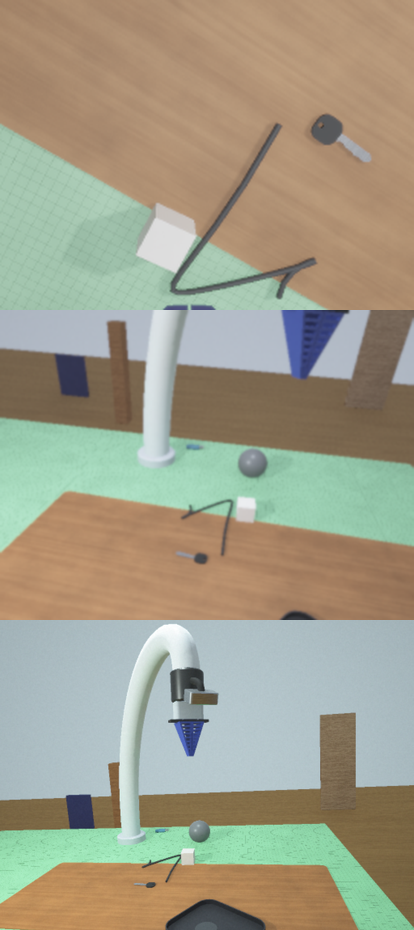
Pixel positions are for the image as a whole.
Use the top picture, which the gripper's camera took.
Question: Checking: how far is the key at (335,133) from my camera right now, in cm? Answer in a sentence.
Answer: It's 40 cm away.

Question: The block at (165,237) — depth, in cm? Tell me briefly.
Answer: Close to 38 cm.

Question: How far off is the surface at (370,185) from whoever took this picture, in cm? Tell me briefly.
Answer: About 41 cm.

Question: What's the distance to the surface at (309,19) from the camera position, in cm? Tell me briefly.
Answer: Estimated at 38 cm.

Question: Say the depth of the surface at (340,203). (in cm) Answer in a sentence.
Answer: Its depth is about 42 cm.

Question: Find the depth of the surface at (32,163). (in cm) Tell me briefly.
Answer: Roughly 39 cm from the viewpoint.

